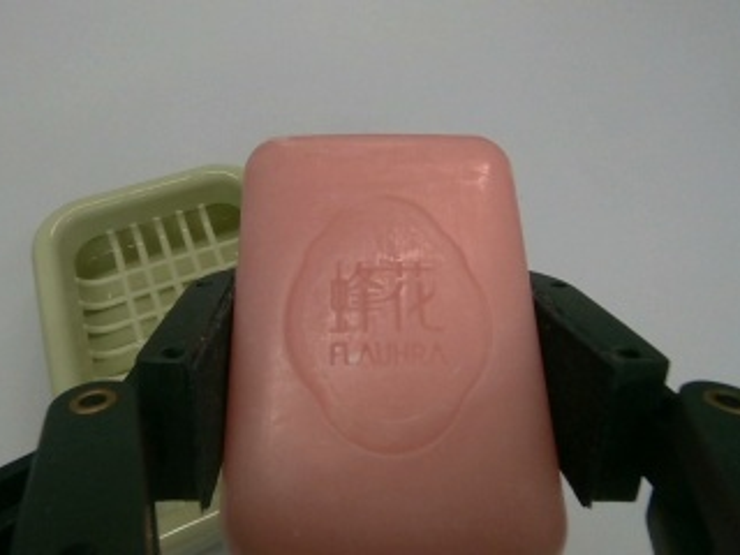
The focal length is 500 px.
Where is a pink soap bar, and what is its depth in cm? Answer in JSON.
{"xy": [391, 454], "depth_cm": 6.7}
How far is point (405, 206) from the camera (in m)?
0.077
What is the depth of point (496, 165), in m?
0.081
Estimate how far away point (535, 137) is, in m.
0.257
